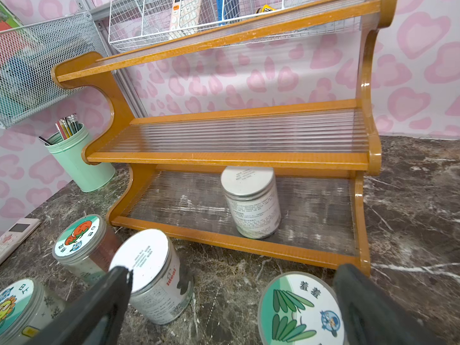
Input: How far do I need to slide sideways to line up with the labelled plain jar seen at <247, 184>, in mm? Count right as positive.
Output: 25
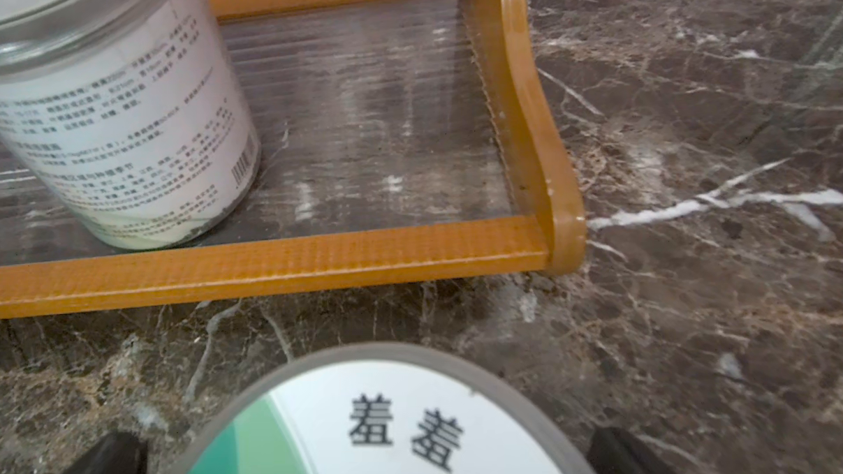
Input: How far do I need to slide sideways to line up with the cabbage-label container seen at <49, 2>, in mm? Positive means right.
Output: -82
